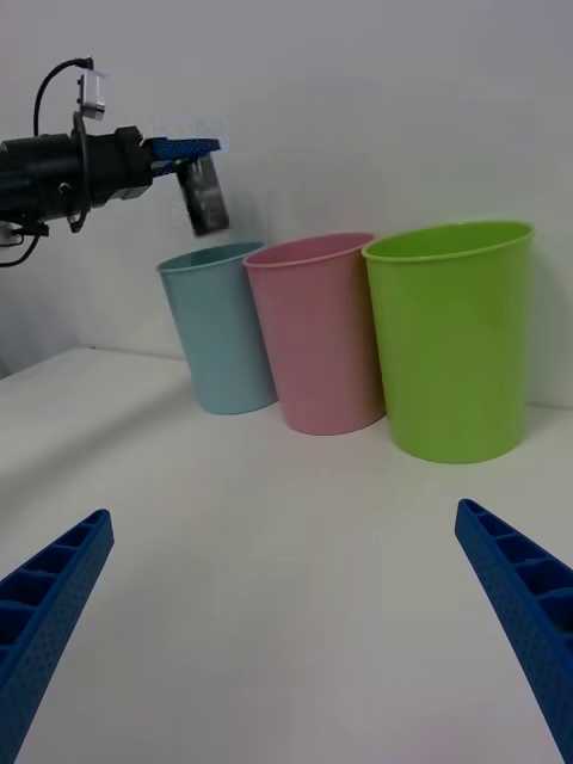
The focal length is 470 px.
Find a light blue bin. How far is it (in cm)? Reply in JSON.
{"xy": [211, 303], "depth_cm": 57.8}
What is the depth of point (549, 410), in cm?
52.4
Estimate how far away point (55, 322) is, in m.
1.134
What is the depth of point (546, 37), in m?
0.384
